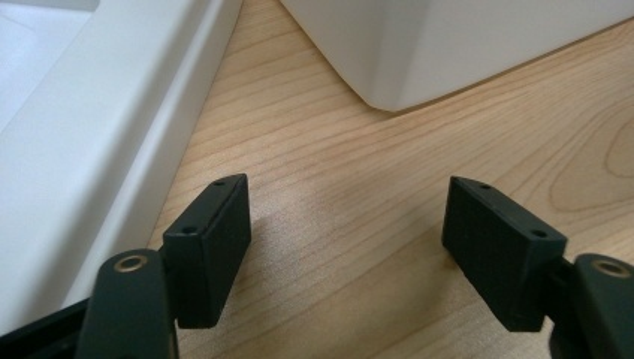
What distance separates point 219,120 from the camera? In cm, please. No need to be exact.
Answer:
13
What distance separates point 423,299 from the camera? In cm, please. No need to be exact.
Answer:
10
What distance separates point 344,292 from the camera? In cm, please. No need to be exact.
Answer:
10
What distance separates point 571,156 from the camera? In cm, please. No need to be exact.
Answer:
13
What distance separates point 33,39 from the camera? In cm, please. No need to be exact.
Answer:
11
